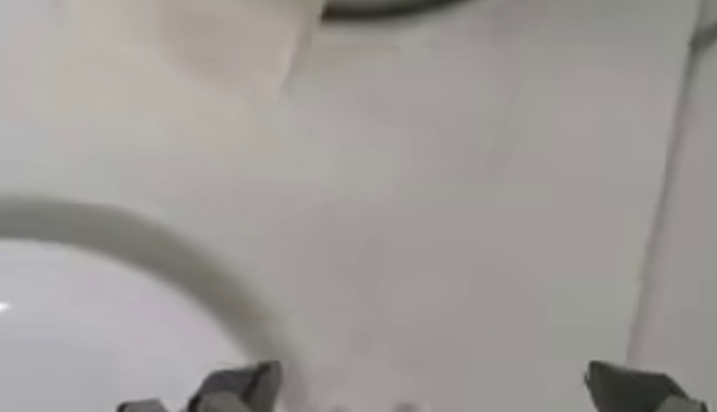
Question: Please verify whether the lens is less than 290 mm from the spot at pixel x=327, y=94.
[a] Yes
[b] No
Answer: b

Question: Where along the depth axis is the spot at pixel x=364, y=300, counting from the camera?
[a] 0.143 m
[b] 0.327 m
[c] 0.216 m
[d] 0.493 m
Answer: d

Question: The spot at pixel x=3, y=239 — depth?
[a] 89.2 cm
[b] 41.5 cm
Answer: b

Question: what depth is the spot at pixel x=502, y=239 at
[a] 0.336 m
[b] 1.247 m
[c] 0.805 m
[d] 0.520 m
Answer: d

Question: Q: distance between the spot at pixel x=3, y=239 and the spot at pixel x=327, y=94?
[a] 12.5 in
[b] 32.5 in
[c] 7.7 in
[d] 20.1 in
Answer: c

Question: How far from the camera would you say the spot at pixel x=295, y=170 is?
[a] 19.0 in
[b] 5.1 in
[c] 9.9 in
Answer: a

